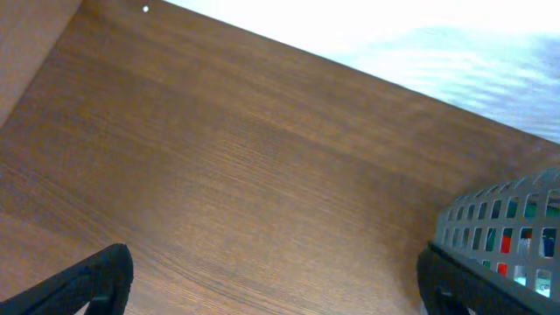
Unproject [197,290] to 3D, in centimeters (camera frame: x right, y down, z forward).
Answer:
(-12.2, 19.3, 41.1)

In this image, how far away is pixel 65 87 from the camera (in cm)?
47.3

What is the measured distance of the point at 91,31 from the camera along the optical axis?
49.8 cm

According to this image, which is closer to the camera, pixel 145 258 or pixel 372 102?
pixel 145 258

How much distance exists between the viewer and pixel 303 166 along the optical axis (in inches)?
18.03

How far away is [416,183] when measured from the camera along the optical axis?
1.506ft

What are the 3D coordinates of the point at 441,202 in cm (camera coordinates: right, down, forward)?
(25.8, 7.1, 45.4)

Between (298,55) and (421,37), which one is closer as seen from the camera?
(421,37)

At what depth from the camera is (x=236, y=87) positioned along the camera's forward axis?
48.4 centimetres

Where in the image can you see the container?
[503, 227]

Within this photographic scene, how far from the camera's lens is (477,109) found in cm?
47.6

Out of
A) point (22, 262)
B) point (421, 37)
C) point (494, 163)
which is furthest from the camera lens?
point (494, 163)

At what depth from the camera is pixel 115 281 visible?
0.084 m

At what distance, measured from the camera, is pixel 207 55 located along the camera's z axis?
49.5 cm

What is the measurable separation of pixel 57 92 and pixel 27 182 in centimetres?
15.3

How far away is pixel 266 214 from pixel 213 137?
150 mm

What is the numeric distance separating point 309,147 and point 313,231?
13.3cm

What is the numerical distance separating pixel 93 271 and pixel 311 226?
1.260ft
